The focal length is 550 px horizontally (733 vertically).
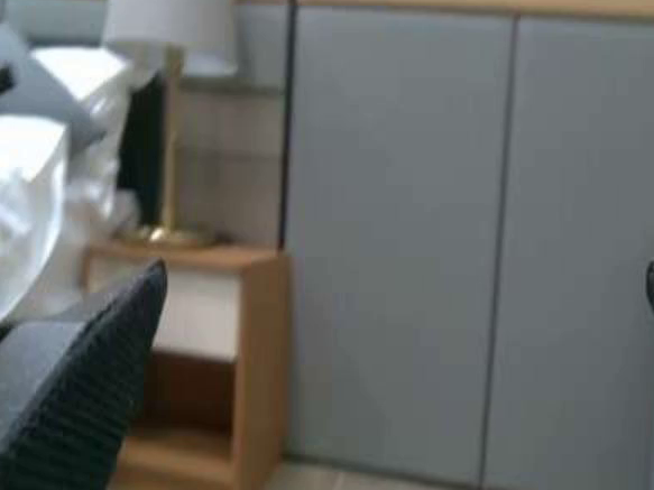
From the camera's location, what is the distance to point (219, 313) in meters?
1.191

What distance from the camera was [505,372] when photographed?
1370 millimetres

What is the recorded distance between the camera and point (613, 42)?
1231mm

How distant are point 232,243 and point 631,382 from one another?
3.490 feet

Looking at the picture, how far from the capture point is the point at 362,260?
4.721 ft

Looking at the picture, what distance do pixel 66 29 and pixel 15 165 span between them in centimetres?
74.9

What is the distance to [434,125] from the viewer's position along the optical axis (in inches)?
53.42

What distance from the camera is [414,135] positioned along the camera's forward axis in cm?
137.2

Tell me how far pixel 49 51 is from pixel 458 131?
106.7 centimetres

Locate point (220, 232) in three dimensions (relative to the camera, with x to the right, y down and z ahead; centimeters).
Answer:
(-29.1, -2.3, 152.9)

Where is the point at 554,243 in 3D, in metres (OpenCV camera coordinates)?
(0.560, -0.001, 1.308)

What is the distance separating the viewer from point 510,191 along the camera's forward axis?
132.3cm

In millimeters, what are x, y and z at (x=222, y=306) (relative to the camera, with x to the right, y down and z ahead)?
(-223, 101, 1188)

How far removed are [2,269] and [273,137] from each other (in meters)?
0.705

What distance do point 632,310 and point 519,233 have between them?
301 mm

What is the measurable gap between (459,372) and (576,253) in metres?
0.367

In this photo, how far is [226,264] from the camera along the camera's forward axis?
116.7cm

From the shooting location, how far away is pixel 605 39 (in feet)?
4.053
